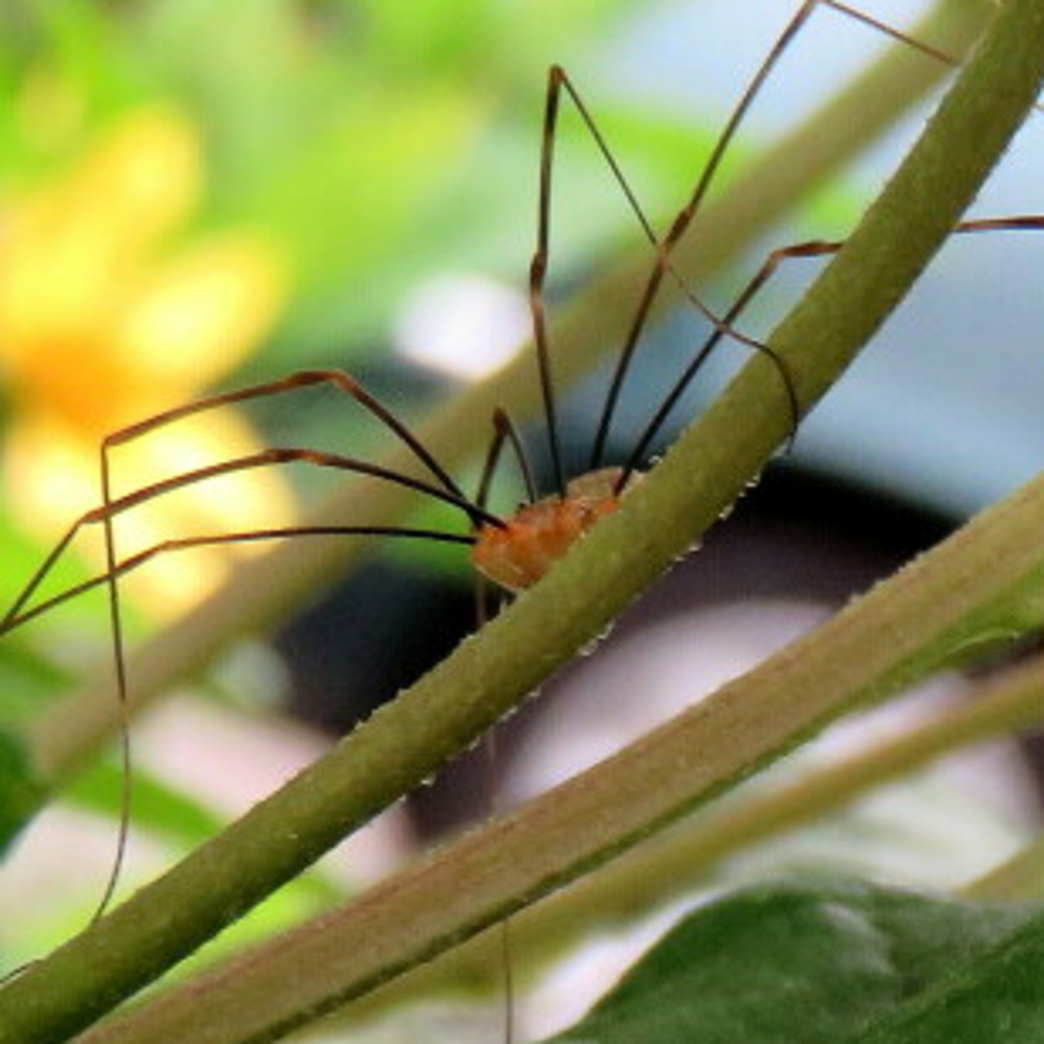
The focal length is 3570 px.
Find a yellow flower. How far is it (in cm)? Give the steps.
Pixel: (126, 346)
Opposite edges: (96, 136), (167, 609)
Apparent span = sqrt((167 - 96)^2 + (609 - 136)^2) = 478 px
True span: about 5.0 cm
Distance = focal length * true span / apparent span = 3570 * 5.0 / 478 = 37.3 cm
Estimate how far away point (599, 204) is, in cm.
46.9
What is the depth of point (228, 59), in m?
0.469
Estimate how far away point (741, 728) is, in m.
0.146
